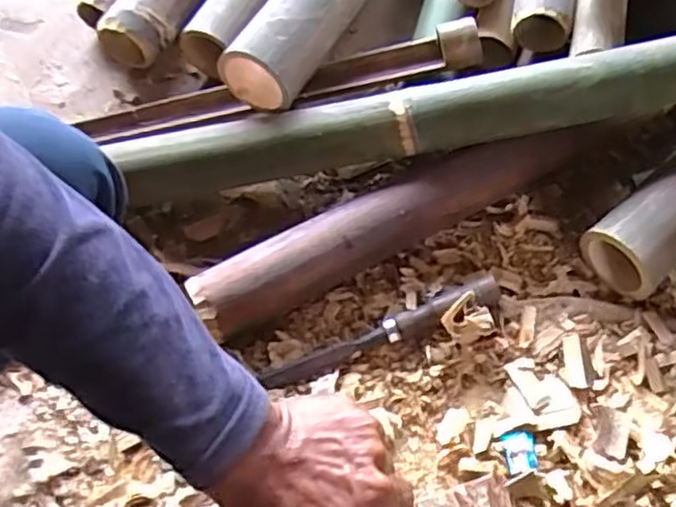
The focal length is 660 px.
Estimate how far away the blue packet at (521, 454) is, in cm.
54.4
